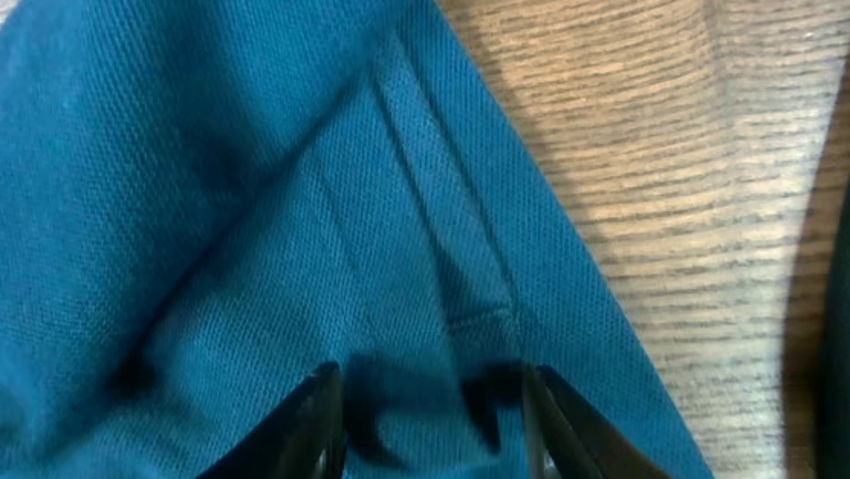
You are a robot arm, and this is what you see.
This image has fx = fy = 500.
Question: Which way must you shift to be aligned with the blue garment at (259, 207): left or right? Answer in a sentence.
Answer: I'd say left.

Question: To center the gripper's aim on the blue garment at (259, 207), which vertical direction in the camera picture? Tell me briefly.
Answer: Up, in the image.

